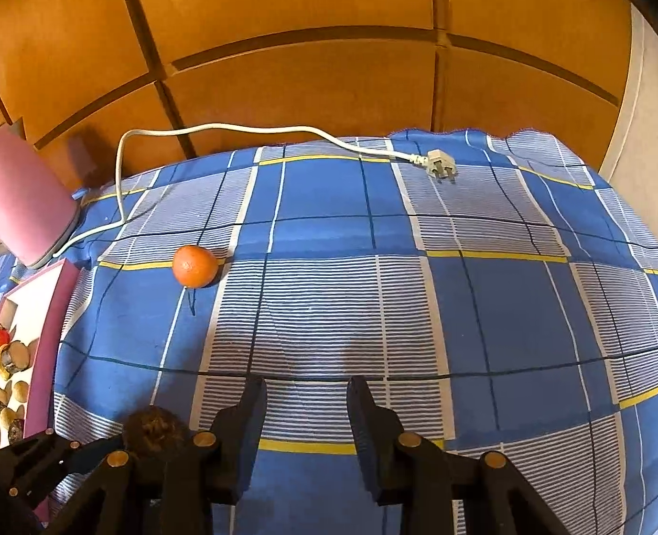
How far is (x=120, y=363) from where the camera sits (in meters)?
0.193

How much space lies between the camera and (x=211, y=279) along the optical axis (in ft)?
0.773

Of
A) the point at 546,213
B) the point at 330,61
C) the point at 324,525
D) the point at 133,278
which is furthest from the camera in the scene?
the point at 330,61

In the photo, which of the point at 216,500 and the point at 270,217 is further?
the point at 270,217

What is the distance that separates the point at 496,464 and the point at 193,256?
9.29 inches

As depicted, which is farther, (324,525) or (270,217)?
(270,217)

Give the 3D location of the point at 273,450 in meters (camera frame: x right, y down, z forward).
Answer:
(-0.033, 0.112, 0.154)

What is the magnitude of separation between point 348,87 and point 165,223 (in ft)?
0.959

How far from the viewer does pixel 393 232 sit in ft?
0.864

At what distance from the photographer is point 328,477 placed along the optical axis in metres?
0.141

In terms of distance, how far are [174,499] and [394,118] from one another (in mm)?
447

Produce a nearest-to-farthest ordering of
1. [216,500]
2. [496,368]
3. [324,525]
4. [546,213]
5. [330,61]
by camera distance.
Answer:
[216,500] < [324,525] < [496,368] < [546,213] < [330,61]

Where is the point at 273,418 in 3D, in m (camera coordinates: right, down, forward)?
(-0.035, 0.096, 0.168)

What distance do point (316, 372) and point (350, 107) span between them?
347 millimetres

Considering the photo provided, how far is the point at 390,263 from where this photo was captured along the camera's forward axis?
24.1 centimetres

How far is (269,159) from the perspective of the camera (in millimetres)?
353

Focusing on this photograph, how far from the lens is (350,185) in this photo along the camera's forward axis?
312 millimetres

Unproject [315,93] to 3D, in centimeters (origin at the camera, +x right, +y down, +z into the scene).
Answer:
(-1.3, -24.0, 35.2)

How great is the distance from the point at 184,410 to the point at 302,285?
0.133m

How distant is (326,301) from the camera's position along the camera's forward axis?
0.732 ft

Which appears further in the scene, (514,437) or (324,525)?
(514,437)

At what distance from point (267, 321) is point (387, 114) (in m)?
0.331

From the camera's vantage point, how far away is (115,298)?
23.7 cm
